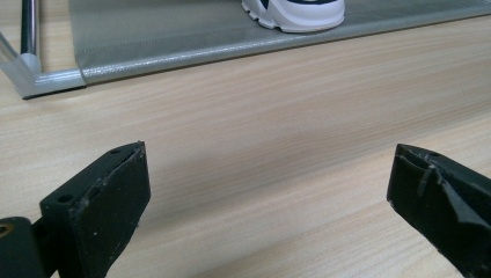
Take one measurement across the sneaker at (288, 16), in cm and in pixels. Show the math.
Real size ≈ 7.8 cm
Endpoints: (250, 16), (343, 16)
Apparent size = 343 - 250 = 93 px
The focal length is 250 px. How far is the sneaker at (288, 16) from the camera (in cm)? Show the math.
Distance = focal length * real size / apparent size = 250 * 7.8 / 93 = 21.0 cm
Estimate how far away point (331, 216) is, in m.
0.145
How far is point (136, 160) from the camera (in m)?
0.081
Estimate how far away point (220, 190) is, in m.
0.143
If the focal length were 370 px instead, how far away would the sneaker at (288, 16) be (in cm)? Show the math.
Distance = focal length * real size / apparent size = 370 * 7.8 / 93 = 31.0 cm
